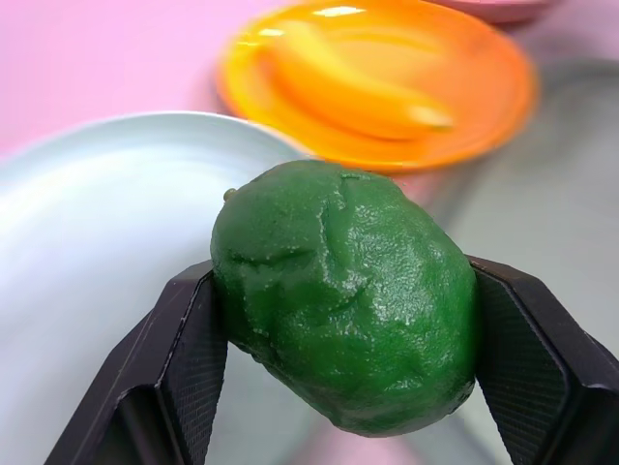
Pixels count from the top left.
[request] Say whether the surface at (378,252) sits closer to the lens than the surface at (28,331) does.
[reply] Yep
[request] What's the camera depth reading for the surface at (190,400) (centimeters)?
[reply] About 6.8 centimeters
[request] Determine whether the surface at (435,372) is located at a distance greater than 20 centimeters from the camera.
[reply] Nope
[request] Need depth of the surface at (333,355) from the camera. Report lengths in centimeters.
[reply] About 6.9 centimeters
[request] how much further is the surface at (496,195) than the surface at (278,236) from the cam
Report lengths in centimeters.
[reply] About 12.0 centimeters
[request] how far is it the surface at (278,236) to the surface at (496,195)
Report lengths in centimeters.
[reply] About 15.9 centimeters
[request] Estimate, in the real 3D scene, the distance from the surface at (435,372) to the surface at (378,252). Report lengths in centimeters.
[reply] About 2.5 centimeters
